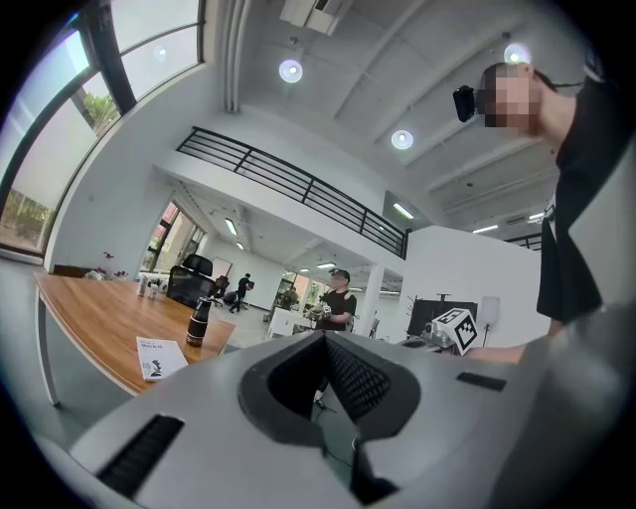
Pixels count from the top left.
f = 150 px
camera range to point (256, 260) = 5.8 m
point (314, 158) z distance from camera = 3.3 m
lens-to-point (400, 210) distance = 5.3 m
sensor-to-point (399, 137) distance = 2.7 m
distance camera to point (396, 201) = 4.9 m
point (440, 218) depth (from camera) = 5.2 m
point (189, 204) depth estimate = 3.5 m
